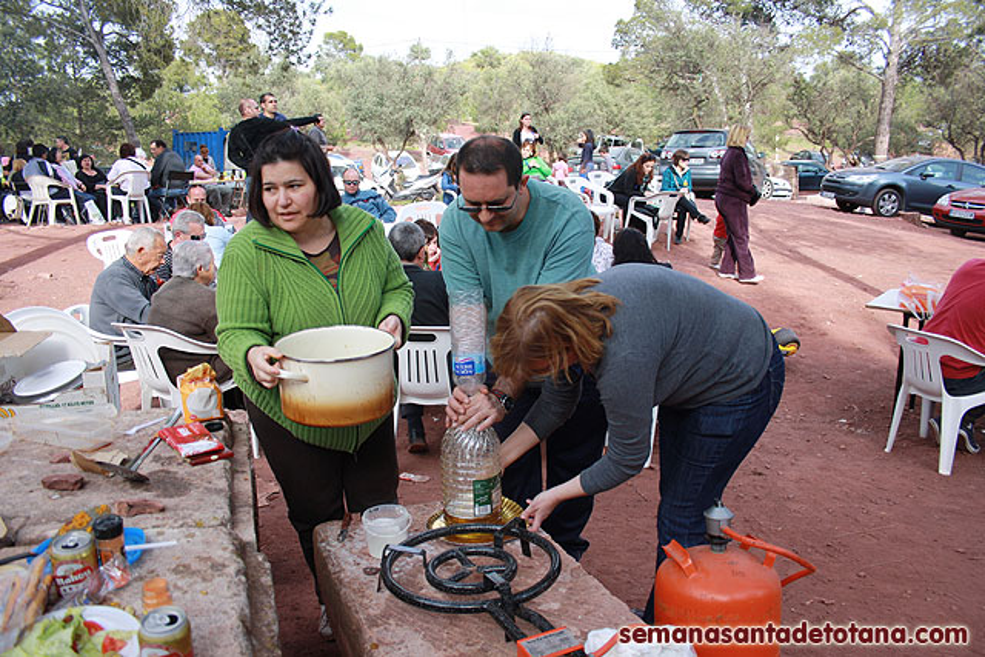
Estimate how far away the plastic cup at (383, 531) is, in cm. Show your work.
Opposite edges: (379, 505), (379, 559)
True size ≈ 16.1 cm
Size in pixels = 559 − 505 = 54 px
Focal length ≈ 710 px
Distance = focal length × true size ÷ size in pixels = 710 × 16.1 ÷ 54 = 211.7 cm
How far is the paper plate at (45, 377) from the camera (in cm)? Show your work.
Opposite edges: (13, 392), (86, 367)
True size ≈ 41.2 cm
Size in pixels = √((86 − 13)² + (392 − 367)²) = 77 px
Distance = focal length × true size ÷ size in pixels = 710 × 41.2 ÷ 77 = 379.9 cm
